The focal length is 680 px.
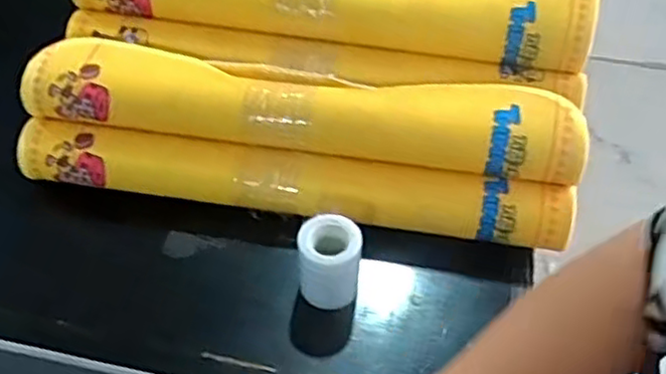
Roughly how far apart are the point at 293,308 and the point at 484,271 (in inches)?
6.92

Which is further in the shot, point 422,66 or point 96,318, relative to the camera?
point 422,66

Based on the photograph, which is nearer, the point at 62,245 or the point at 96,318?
the point at 96,318

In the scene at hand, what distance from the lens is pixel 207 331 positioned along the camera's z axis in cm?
57.6

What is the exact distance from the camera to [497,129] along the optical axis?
58.6 cm

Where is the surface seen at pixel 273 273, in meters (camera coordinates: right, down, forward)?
(-0.054, 0.078, 0.615)

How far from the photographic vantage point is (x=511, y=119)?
1.923 feet

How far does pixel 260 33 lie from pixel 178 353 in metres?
0.320

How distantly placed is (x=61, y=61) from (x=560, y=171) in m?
0.467

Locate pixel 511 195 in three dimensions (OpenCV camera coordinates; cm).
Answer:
(15.7, 0.8, 60.0)

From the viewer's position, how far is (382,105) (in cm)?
61.9

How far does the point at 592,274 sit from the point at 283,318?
26.5 cm

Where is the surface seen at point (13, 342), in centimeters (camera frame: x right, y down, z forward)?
(-26.2, 12.7, 56.0)

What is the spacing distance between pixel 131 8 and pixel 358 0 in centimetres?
23.5

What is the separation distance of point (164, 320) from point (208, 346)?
0.150 ft

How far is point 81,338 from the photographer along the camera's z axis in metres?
0.562

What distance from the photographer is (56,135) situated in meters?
0.655

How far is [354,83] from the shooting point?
652 millimetres

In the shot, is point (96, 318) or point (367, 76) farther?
point (367, 76)

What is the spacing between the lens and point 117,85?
25.02 inches

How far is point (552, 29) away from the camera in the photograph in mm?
617
